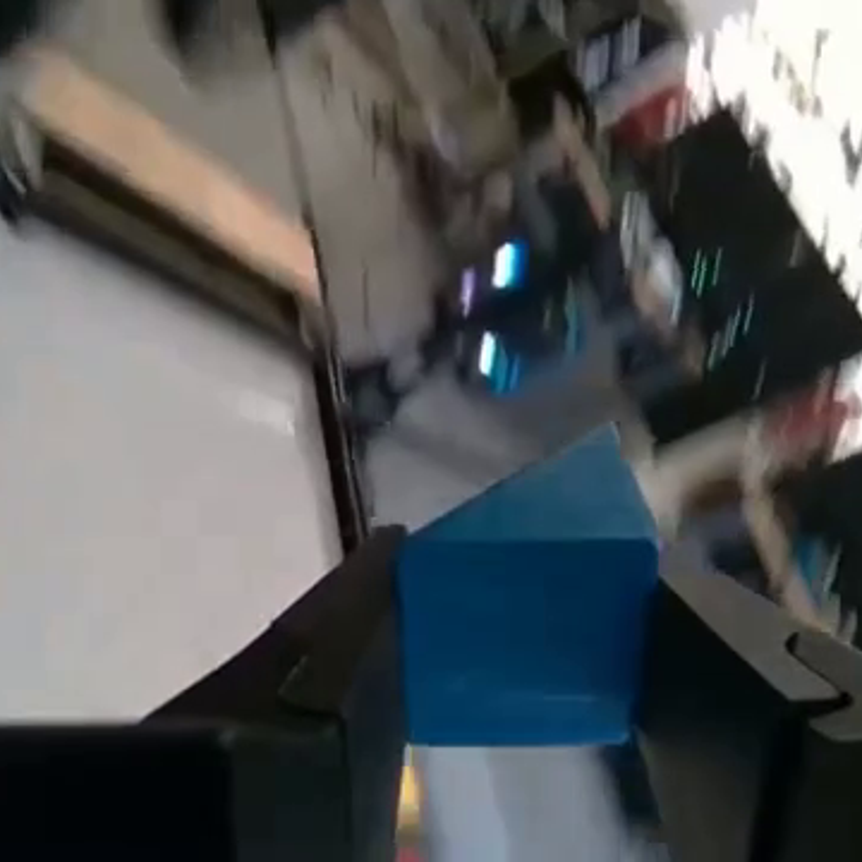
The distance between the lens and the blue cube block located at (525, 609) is 8.7 cm.
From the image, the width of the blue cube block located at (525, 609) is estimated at 2.8 cm.
